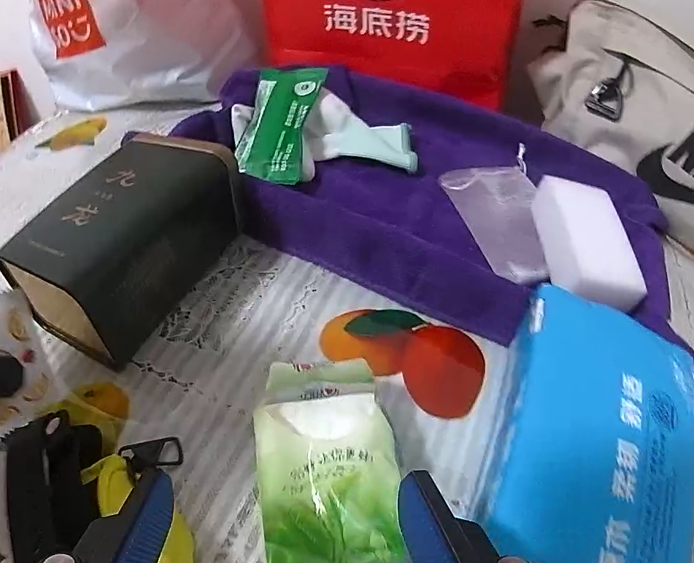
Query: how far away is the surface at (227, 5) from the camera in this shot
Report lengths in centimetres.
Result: about 38.3 centimetres
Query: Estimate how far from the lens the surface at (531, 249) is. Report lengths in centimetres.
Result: about 26.7 centimetres
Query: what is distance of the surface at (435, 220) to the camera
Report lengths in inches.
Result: about 11.3 inches
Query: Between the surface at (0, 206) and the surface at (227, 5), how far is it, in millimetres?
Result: about 290 millimetres
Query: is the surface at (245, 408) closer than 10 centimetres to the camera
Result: no
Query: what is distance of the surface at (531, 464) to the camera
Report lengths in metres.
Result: about 0.126 metres
